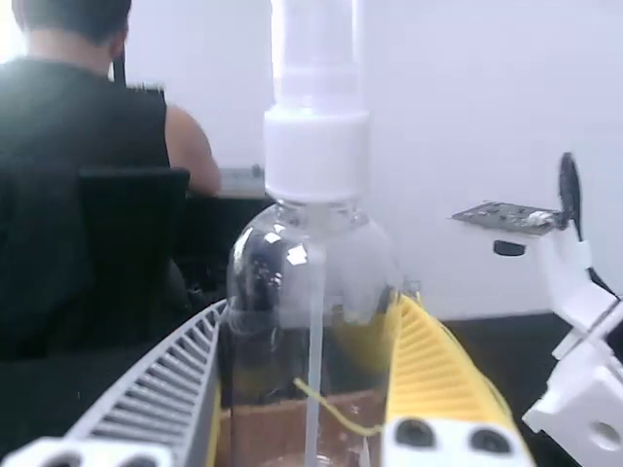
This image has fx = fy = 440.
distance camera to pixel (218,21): 190 centimeters
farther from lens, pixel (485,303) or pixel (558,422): pixel (485,303)
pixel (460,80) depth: 104 centimeters
